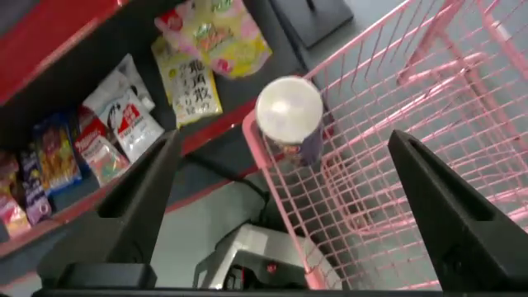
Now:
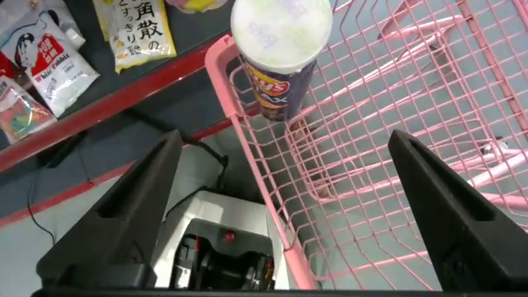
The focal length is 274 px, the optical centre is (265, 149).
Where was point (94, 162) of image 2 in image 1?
hidden
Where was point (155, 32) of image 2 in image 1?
[206, 96]
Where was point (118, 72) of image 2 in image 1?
[178, 128]
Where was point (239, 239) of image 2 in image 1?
[281, 271]
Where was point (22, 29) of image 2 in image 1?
[113, 101]
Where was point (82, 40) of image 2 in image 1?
[153, 105]
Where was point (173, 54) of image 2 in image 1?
[220, 111]
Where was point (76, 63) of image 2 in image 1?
[148, 122]
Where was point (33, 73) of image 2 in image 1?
[118, 132]
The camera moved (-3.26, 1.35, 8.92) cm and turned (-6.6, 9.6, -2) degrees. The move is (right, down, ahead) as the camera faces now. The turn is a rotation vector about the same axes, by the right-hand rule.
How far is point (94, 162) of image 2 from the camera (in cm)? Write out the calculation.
Match in image 1: hidden, so can't triangulate
Depth by eye ≈ 105.2 cm
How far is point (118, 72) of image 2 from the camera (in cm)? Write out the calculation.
Match in image 1: (178, 128)
Lens distortion: small
Corrected for the turn = (178, 128) rotated by (6.6, -9.6, 2) degrees = (123, 89)
Parallax in y = 89 - 72 = 17 px
Pixels from centre = 89 - 149 = -60 px
Depth = (focal length · move down - pixels from centre · move ahead) / parallax = (274 · 1.35 - (-60) · 8.92) / 17 = (369.9 - (-535.2)) / 17 = 905.1 / 17 = 53.2 cm
